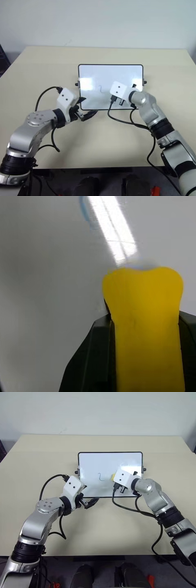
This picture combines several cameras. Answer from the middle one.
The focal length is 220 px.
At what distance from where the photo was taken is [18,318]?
11.0cm

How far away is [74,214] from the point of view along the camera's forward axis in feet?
0.403

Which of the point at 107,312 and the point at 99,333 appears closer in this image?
the point at 99,333

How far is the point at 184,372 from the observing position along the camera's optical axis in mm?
74

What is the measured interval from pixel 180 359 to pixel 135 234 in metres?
0.075

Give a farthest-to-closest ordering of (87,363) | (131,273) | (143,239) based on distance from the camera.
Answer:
(143,239)
(131,273)
(87,363)

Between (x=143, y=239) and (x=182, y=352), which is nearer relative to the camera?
(x=182, y=352)

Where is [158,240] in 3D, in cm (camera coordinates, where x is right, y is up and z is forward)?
(3.5, 3.1, 12.4)

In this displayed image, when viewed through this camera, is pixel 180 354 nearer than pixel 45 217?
Yes

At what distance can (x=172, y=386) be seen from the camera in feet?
0.237

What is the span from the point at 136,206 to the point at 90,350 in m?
0.091

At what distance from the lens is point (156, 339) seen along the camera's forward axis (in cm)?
7.8

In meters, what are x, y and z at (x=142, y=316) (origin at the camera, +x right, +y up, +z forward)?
(0.017, -0.009, 0.082)

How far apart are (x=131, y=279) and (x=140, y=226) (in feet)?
0.162

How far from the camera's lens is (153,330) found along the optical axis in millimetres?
79

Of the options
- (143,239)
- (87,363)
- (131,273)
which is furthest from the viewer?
(143,239)

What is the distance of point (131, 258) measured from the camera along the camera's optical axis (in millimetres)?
122

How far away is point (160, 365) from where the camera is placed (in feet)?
0.243

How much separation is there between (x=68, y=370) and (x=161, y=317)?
0.128 feet

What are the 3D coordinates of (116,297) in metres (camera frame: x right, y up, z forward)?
(0.007, -0.001, 0.087)

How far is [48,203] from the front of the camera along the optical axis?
0.123m
